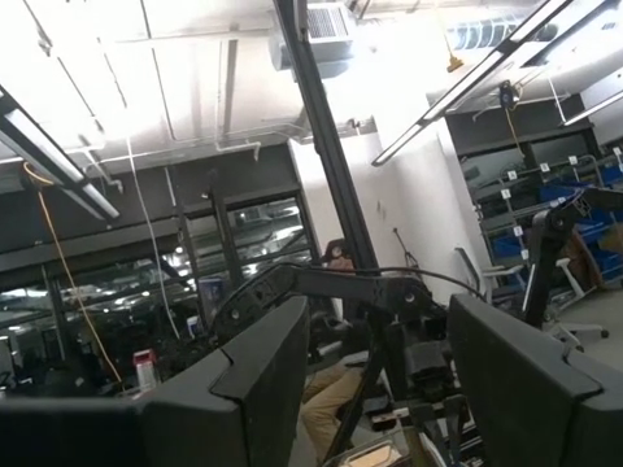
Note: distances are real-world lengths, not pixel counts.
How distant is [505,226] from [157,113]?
12.641 ft

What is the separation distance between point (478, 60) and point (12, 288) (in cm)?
459.5

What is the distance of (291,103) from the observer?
4176 millimetres

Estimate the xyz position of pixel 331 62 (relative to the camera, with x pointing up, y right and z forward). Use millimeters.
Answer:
(1261, 154, 3109)

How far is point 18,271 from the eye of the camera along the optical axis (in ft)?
13.858

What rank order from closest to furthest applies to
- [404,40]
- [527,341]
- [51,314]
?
[527,341]
[404,40]
[51,314]

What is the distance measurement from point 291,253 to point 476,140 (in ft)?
8.855

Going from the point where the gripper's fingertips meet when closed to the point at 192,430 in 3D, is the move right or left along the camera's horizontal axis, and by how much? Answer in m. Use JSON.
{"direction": "left", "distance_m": 0.031}

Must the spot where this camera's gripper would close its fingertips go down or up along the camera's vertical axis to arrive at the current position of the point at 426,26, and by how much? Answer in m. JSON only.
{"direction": "up", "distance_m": 1.623}

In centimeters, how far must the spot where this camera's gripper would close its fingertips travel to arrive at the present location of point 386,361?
61.5

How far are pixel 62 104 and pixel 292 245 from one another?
2.408m

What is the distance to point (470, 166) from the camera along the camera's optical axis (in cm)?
501.9

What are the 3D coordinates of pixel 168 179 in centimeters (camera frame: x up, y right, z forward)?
(57.7, -152.5, 464.1)

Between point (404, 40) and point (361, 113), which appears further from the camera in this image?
point (361, 113)

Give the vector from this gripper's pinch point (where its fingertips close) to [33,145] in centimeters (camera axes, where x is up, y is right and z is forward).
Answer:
(50.4, -155.1, 233.1)

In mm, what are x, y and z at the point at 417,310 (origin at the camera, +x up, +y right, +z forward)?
(-107, 148, 575)

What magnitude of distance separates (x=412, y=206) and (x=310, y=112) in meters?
4.059

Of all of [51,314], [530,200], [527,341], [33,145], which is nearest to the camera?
[527,341]

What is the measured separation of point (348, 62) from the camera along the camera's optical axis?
10.364 ft

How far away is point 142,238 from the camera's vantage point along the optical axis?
4.484 m

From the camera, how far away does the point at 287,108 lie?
426.2 cm

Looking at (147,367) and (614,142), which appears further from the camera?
(614,142)

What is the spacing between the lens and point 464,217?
4.549 metres

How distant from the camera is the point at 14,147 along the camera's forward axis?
2410 millimetres

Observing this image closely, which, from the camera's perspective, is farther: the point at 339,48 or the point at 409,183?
the point at 409,183

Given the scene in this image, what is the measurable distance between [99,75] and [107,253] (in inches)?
74.66

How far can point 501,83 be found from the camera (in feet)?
15.182
